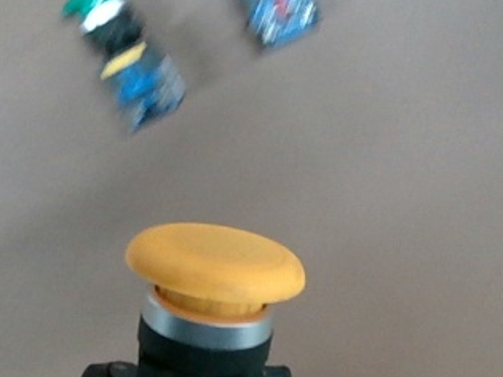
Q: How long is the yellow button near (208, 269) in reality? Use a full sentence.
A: The actual length of the yellow button near (208, 269) is close to 3.8 cm.
